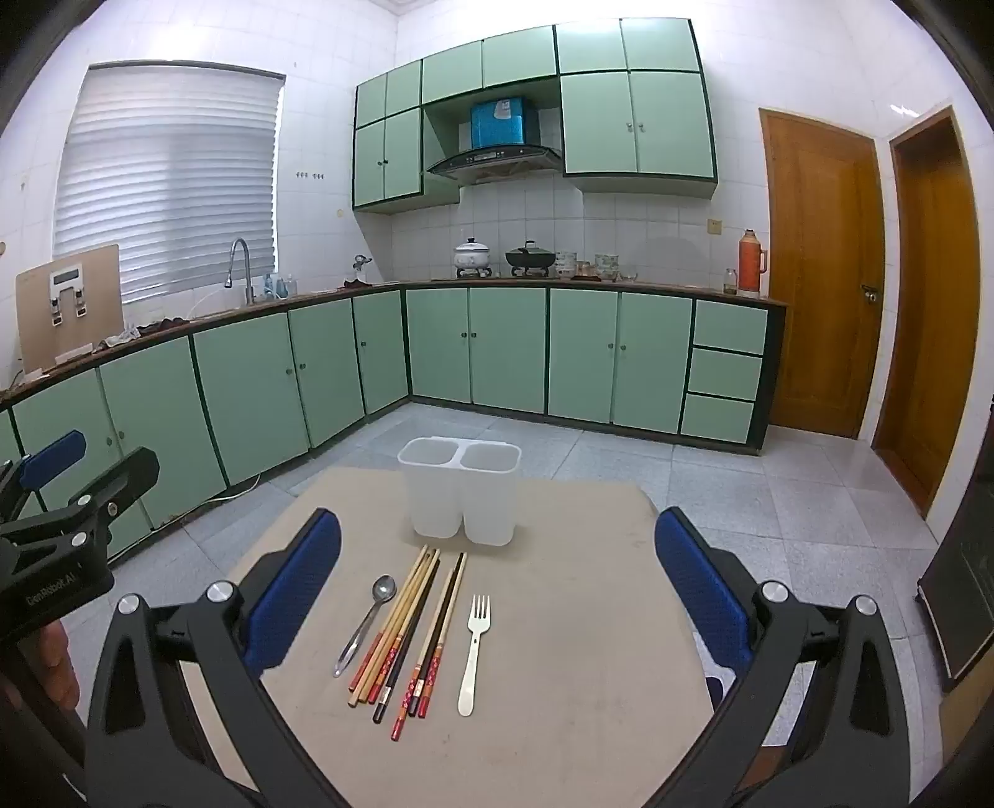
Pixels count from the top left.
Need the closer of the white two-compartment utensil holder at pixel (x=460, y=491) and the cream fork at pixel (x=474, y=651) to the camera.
The cream fork is nearer the lens.
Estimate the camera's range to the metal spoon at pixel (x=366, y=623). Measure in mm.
I'd estimate 352mm.
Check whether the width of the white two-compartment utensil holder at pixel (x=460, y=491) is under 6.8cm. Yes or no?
no
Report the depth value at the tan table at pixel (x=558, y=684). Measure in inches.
The tan table at pixel (x=558, y=684) sits about 11.3in away.
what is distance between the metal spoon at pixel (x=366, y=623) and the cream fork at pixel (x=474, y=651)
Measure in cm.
Just about 12.5cm.
